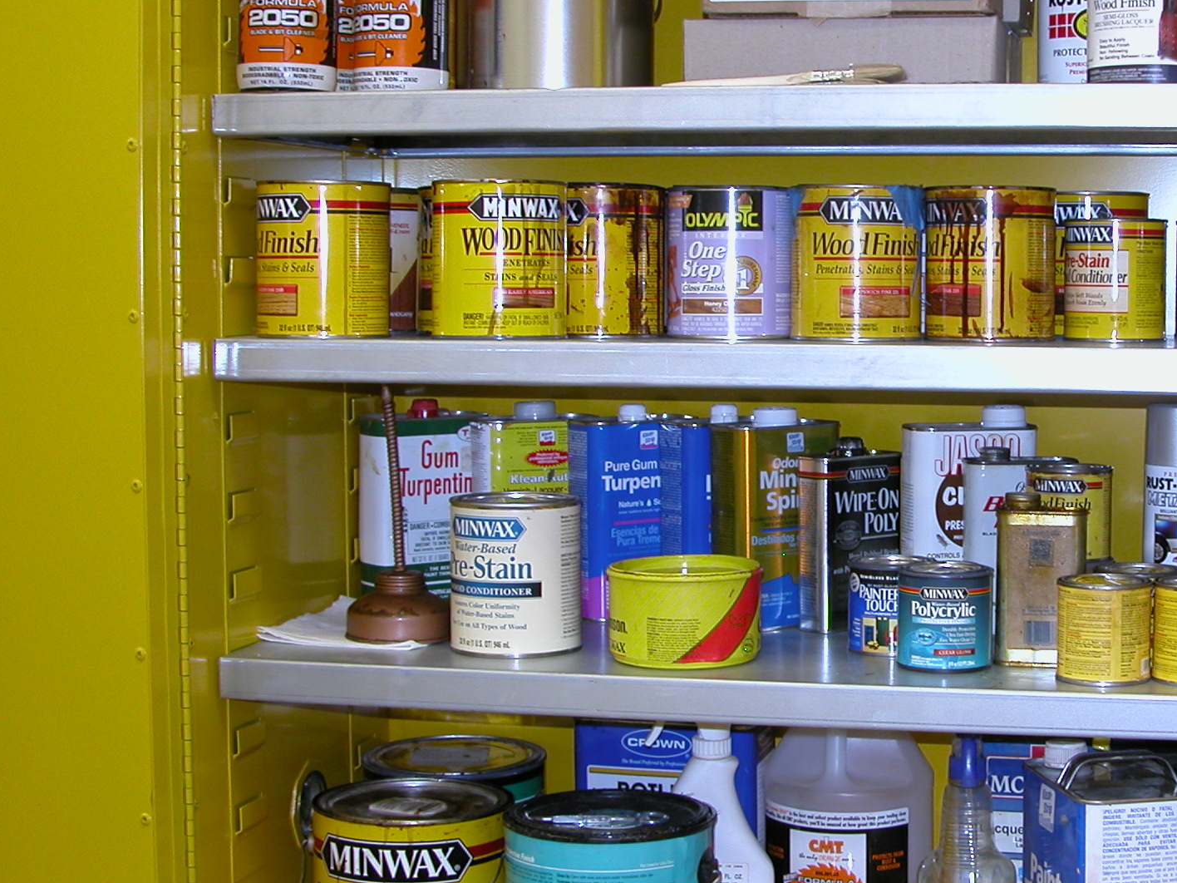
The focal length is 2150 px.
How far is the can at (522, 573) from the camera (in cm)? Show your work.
Edge pixels: (514, 491), (514, 656)
True size ~ 13.7 cm
Size in pixels = 656 - 491 = 165 px
Distance = focal length * true size / size in pixels = 2150 * 13.7 / 165 = 178.5 cm
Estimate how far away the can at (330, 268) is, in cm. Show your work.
Edge pixels: (322, 182), (322, 336)
True size ~ 12.6 cm
Size in pixels = 336 - 182 = 154 px
Distance = focal length * true size / size in pixels = 2150 * 12.6 / 154 = 175.9 cm
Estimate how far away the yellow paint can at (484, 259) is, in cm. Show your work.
Edge pixels: (494, 180), (494, 338)
True size ~ 12.7 cm
Size in pixels = 338 - 180 = 158 px
Distance = focal length * true size / size in pixels = 2150 * 12.7 / 158 = 172.8 cm
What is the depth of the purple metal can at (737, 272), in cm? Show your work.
Edge pixels: (729, 186), (729, 339)
True size ~ 12.7 cm
Size in pixels = 339 - 186 = 153 px
Distance = focal length * true size / size in pixels = 2150 * 12.7 / 153 = 178.5 cm
